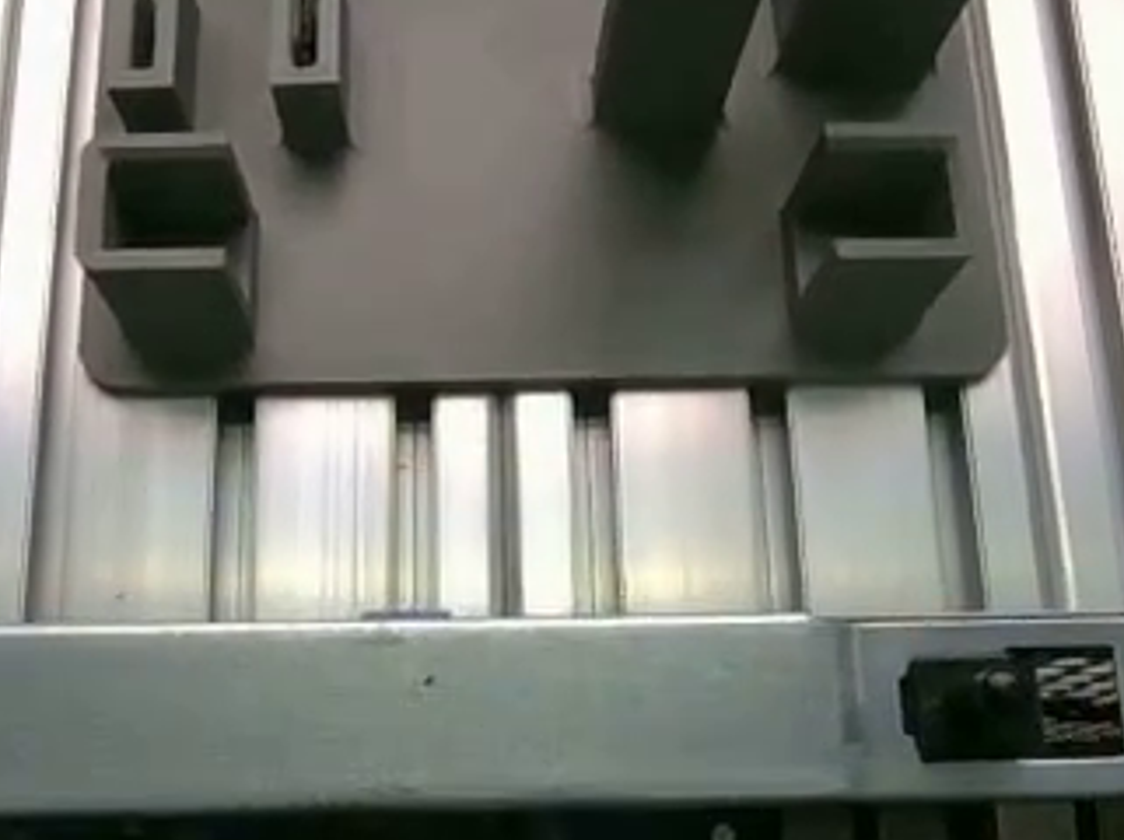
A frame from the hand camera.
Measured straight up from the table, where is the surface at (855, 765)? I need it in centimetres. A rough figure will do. 17 cm
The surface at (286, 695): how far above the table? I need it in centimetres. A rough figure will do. 17 cm
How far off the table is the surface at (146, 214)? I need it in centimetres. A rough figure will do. 3 cm
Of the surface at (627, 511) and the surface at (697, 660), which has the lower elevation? The surface at (627, 511)
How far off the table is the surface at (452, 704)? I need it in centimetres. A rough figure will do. 17 cm
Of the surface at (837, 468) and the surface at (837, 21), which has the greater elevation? The surface at (837, 21)
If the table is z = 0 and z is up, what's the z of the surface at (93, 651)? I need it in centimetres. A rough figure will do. 17 cm
